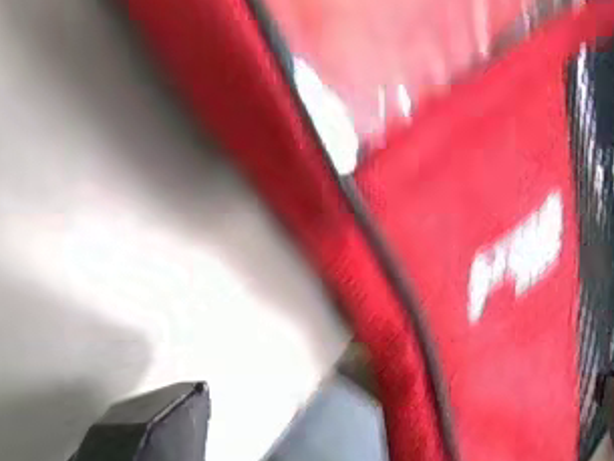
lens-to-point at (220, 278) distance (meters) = 0.130
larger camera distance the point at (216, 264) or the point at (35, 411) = point at (216, 264)
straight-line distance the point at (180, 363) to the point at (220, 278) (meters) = 0.015
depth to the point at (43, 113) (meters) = 0.106
